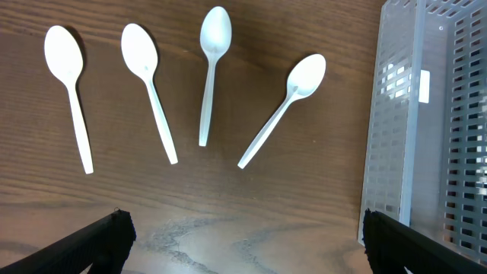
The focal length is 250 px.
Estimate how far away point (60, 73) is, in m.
0.279
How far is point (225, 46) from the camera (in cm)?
30.2
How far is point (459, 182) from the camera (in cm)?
29.3
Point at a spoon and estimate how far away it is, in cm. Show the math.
Pixel: (305, 78)
Edges: (251, 158), (320, 54)
Size in pixels = √((320 - 251)² + (158 - 54)²) = 125 px
True size ≈ 15.4 cm
Depth = focal length · true size / size in pixels = 250 · 15.4 / 125 = 30.8 cm
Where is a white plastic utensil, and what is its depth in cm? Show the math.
Pixel: (139, 52)
Edges: (129, 23), (176, 163)
Size in pixels = √((176 - 129)² + (163 - 23)²) = 148 px
True size ≈ 17.2 cm
Depth = focal length · true size / size in pixels = 250 · 17.2 / 148 = 29.1 cm
